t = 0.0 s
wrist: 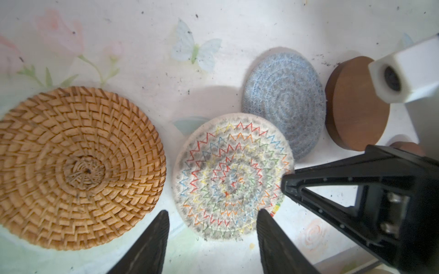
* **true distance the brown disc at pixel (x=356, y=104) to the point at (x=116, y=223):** 11 inches
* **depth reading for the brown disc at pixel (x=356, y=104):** 7 inches
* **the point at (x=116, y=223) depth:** 5 inches
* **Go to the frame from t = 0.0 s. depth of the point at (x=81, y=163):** 4 inches
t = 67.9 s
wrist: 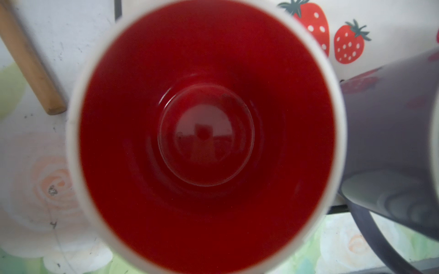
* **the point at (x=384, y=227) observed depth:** 6 inches
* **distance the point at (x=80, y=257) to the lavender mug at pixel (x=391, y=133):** 8 inches
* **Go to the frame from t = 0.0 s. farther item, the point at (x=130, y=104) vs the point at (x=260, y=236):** the point at (x=130, y=104)
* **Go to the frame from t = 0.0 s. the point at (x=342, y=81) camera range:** 7 inches
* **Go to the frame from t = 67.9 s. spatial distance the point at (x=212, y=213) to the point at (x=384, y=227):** 8 inches
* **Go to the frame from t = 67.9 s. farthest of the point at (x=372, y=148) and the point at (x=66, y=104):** the point at (x=66, y=104)
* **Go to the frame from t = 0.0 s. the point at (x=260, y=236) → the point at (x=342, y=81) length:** 7 inches
